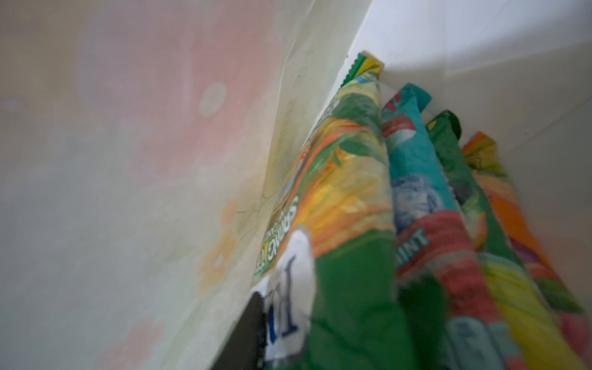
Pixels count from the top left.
Q: What depth would a depth sensor at the camera report for the orange packet @ column 493, row 179? [centimeters] Just the number.
A: 11.3
Q: From the camera, how far is the spot at pixel column 467, row 119? [centimeters] Just the number.
A: 13.0
Q: Of the two, the teal-red packet @ column 413, row 179 and the green-yellow packet @ column 346, row 192, which one is farther back?
A: teal-red packet
Q: For the spot at pixel column 316, row 182 and the spot at pixel column 237, row 212, whose distance to the camera is larger?
A: spot at pixel column 237, row 212
Q: How far does the spot at pixel column 475, row 137 lie from the point of view of this shot? [centimeters] Just the number.
A: 12.5
Q: depth from camera for the spot at pixel column 525, row 121
[centimeters] Just the number.
A: 10.8
Q: How much farther into the scene does the spot at pixel column 232, row 229 lie than the spot at pixel column 277, row 261? [centimeters] Just the number.
A: 7.0
